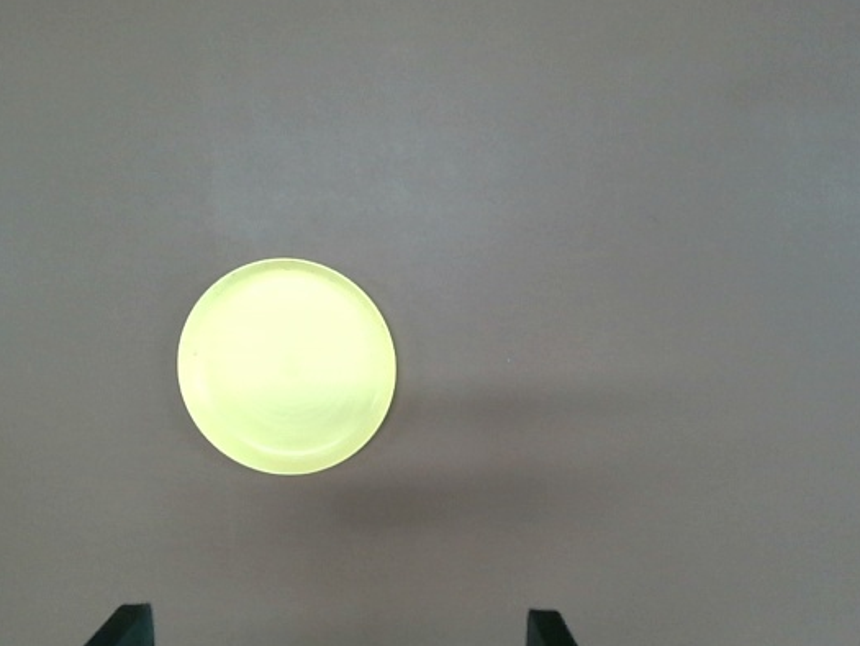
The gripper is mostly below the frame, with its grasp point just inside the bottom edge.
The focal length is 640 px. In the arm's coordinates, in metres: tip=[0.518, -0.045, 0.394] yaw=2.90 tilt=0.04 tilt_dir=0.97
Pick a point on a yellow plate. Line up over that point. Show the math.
Yellow plate: at (287, 363)
Spot straight below the gripper: (376, 391)
Offset right in the image ≈ -0.077 m
Offset up in the image ≈ 0.025 m
Image right, in the arm's axes = (cos(yaw), sin(yaw)) = (cos(2.90), sin(2.90)) = (-0.971, 0.239)
Image up, in the arm's axes = (-sin(yaw), cos(yaw)) = (-0.239, -0.971)
Move = offset right * image right + offset up * image up = -0.077 * (-0.971, 0.239) + 0.025 * (-0.239, -0.971) = (0.069, -0.043) m
Goal = tip + move = (0.518, -0.045) + (0.069, -0.043) = (0.587, -0.088) m
Length of the move = sqrt(0.069^2 + (-0.043)^2) = 0.081 m
Lined up before moving (within 0.02 m)? 0.081 >= 0.02, so no
